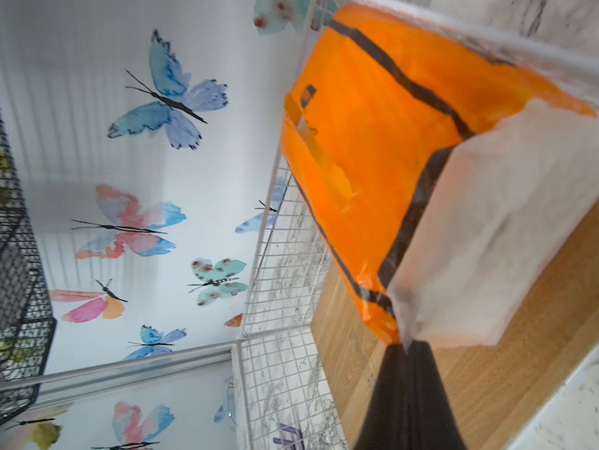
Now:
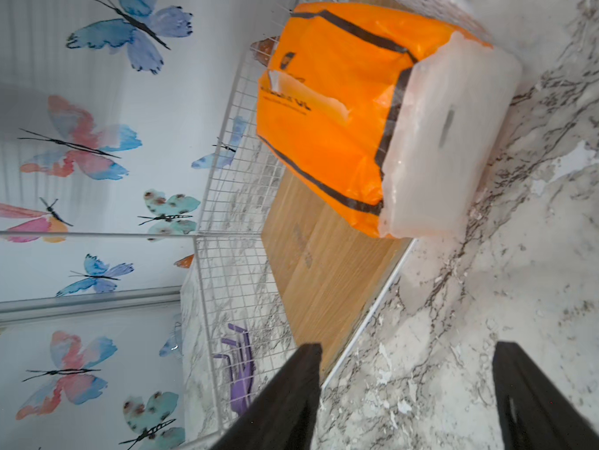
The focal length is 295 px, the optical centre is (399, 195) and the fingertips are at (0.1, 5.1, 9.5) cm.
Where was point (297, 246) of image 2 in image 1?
[356, 359]
